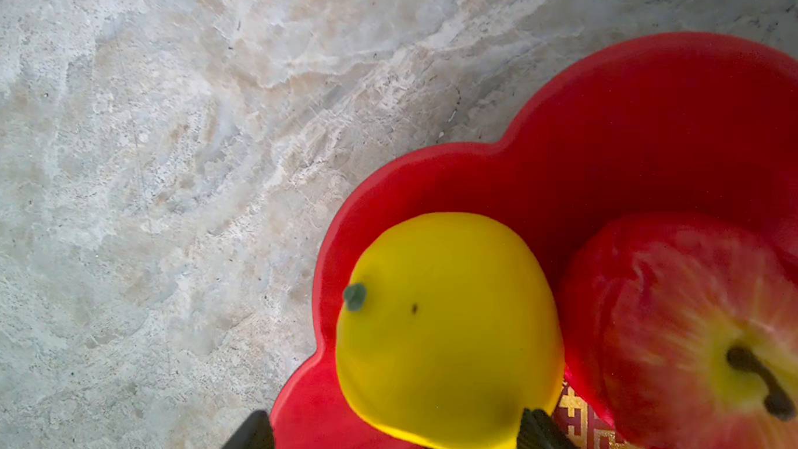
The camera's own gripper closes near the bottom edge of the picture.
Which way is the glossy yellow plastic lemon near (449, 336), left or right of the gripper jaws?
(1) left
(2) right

2

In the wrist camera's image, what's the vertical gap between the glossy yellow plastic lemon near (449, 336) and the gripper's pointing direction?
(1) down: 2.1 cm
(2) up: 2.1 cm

2

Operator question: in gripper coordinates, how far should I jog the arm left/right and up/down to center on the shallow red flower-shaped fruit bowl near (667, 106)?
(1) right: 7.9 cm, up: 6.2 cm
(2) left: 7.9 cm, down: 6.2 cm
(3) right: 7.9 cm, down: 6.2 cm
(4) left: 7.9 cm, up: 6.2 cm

1

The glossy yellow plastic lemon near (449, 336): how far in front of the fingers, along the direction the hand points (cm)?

0.8 cm

